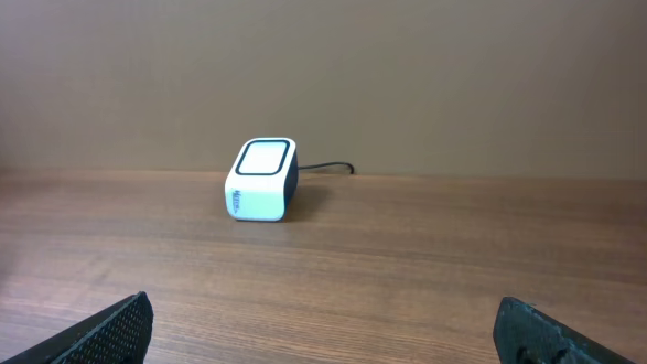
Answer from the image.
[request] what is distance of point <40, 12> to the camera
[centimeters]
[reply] It's 64.7cm away.
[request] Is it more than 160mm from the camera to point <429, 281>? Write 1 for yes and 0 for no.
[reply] 1
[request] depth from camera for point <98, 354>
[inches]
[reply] That's 2.9in.
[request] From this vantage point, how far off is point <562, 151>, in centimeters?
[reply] Somewhere near 56.1cm.
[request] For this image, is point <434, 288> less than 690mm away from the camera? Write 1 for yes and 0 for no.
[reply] 1
